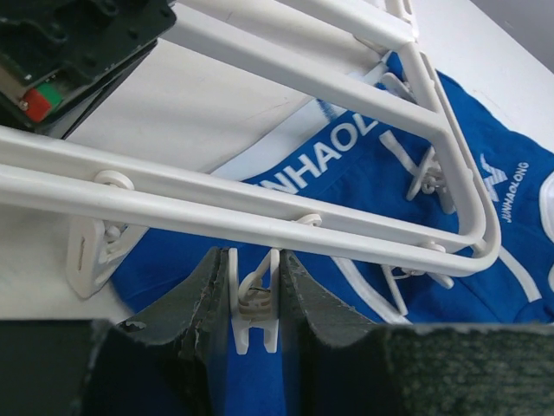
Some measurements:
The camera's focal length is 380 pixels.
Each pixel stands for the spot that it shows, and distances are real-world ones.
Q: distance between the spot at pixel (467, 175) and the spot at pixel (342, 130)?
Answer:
Around 8.2 cm, point to point.
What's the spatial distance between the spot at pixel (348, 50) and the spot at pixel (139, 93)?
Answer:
I'd say 17.4 cm.
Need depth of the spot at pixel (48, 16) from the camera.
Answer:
8.7 cm.
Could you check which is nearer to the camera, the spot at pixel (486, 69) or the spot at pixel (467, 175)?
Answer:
Pretty sure it's the spot at pixel (467, 175).
